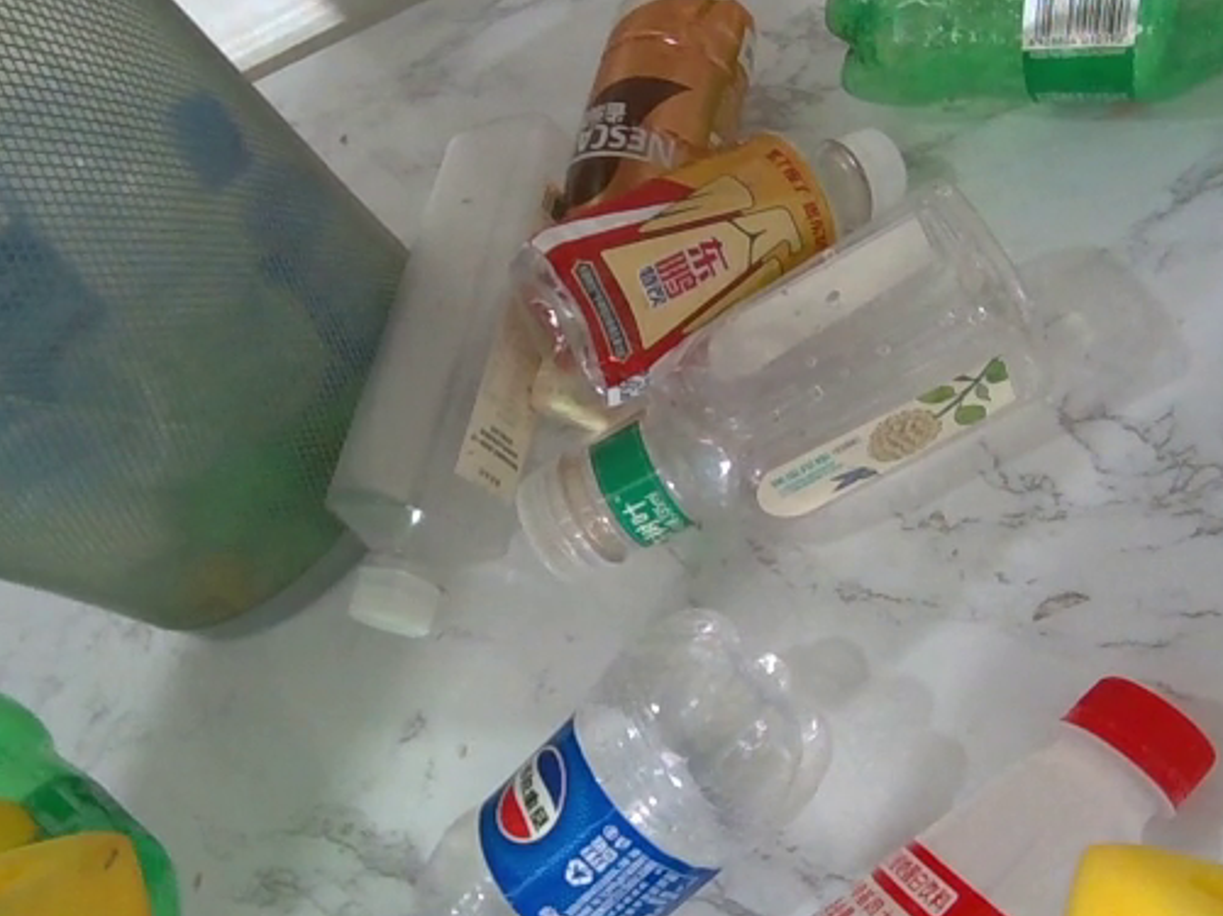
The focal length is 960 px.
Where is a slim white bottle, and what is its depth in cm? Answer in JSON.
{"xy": [430, 470], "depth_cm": 33.6}
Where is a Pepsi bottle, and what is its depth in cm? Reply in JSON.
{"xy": [689, 756], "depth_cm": 23.7}
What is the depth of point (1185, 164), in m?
0.292
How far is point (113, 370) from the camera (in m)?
0.291
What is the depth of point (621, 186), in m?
0.340
